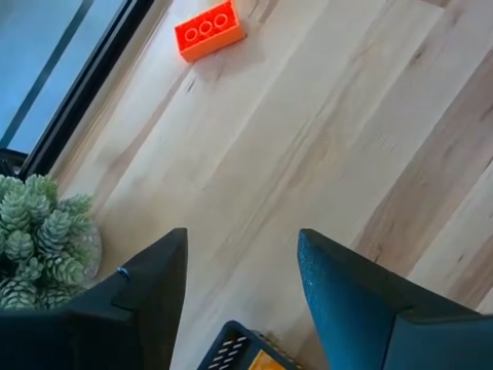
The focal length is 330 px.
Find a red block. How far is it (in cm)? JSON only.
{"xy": [207, 29], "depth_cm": 32.9}
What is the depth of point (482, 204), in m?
0.235
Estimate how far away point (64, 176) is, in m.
0.390
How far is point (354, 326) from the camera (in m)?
0.073
